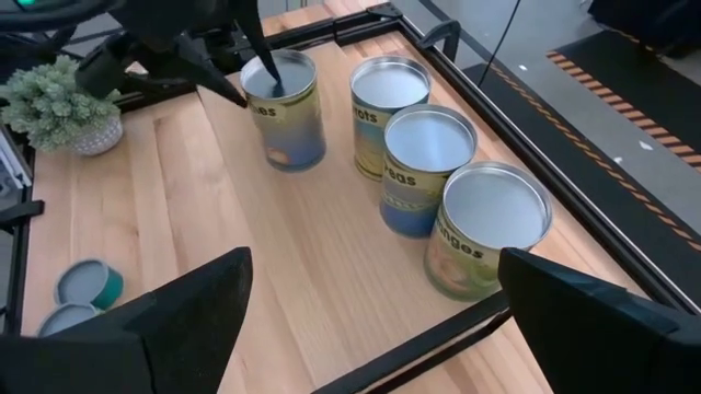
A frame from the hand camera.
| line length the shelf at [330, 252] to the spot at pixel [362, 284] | 4 cm |
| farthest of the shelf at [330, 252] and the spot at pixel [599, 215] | the spot at pixel [599, 215] |
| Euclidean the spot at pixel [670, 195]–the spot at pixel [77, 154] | 197 cm |
